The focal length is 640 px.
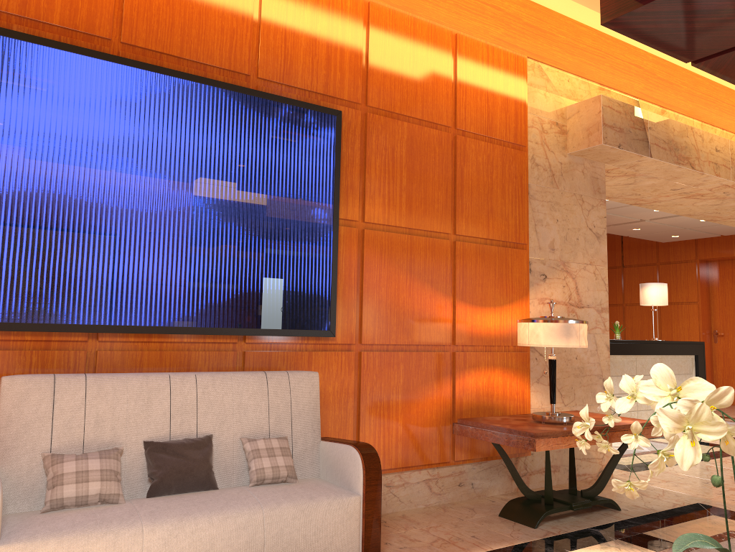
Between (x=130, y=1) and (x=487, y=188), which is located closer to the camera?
(x=130, y=1)

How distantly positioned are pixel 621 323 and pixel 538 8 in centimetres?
947

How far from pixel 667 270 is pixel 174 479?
11.8 metres

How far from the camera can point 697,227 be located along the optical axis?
399 inches

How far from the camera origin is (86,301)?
3.17 meters

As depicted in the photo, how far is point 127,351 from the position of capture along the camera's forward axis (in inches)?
130

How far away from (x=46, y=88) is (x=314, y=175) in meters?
1.54

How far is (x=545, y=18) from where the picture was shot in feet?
18.0

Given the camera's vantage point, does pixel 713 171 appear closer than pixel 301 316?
No

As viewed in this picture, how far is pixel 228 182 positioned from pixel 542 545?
8.91 feet

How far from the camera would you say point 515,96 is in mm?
5138

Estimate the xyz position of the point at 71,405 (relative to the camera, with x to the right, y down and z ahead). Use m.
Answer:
(-1.34, 0.70, 2.88)

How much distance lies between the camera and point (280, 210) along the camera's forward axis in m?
3.82

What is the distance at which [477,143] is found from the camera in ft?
15.9

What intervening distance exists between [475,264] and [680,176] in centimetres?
279

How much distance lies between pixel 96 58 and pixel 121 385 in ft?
5.51

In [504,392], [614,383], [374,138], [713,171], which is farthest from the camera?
[614,383]

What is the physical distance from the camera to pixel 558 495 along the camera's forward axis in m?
4.25

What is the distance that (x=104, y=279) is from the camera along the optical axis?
10.6 feet

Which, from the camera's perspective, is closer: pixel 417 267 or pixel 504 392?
pixel 417 267

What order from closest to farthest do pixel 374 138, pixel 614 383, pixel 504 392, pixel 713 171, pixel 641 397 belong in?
1. pixel 641 397
2. pixel 374 138
3. pixel 504 392
4. pixel 713 171
5. pixel 614 383

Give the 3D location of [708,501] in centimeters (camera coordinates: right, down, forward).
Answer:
(249, 183, 465)

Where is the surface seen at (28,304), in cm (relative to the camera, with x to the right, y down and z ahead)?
(-162, 26, 303)
